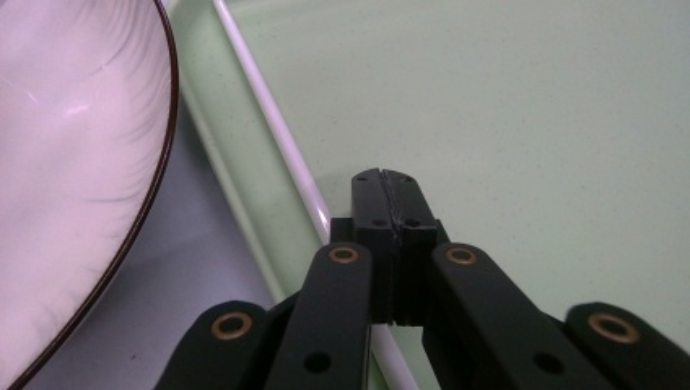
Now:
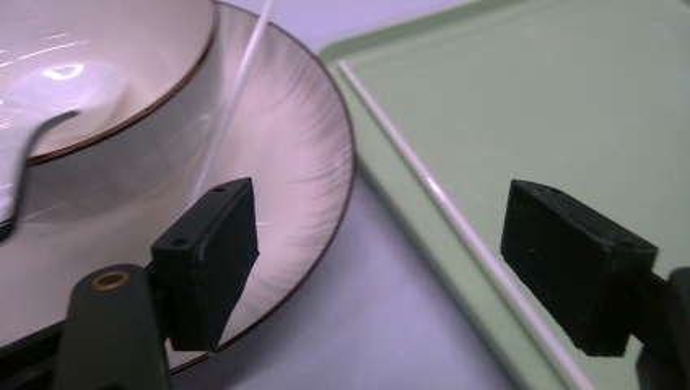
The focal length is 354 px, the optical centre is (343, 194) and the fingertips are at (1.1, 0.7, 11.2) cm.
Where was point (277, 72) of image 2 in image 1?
[105, 15]
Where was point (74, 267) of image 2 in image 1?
out of view
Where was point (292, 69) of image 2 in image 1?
[124, 9]
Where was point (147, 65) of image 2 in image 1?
out of view
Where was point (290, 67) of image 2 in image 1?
[121, 7]
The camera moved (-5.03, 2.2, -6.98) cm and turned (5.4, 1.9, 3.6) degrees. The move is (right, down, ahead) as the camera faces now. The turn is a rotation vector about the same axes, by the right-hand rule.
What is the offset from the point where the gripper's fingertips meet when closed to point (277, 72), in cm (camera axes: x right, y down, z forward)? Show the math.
In image 1: (105, 15)
Lens distortion: small
With the camera's turn undone = (105, 15) rotated by (-5.4, -1.9, -3.6) degrees = (88, 67)
Disparity in x = 88 - 277 = -189 px
Pixels from centre = 88 - 343 = -255 px
Depth = (focal length * move right - pixels from centre * move ahead) / disparity = (354 * (-5.03) - (-255) * (-6.98)) / (-189) = (-1780.62 - 1779.9) / (-189) = -3560.52 / (-189) = 18.8 cm
Right of the camera = (x - centre x) * depth / focal length = (277 - 343) * 18.8 / 354 = -3.5 cm
Down from the camera = (y - centre y) * depth / focal length = (72 - 194) * 18.8 / 354 = -6.5 cm
Offset = (right, down, depth) - fingertips = (-3.5, -6.5, 18.8) - (1.1, 0.7, 11.2) = (-4.6, -7.2, 7.6) cm
Would the fingertips close on that exact spot? no
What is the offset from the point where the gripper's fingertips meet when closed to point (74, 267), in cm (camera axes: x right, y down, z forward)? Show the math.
In image 1: out of view, so can't triangulate
Depth by eye: about 13.6 cm
Right of the camera: about -10.5 cm
Down from the camera: about 2.9 cm
Offset = (right, down, depth) - fingertips = (-10.5, 2.9, 13.6) - (1.1, 0.7, 11.2) = (-11.6, 2.2, 2.4) cm
Would the fingertips close on that exact spot? no
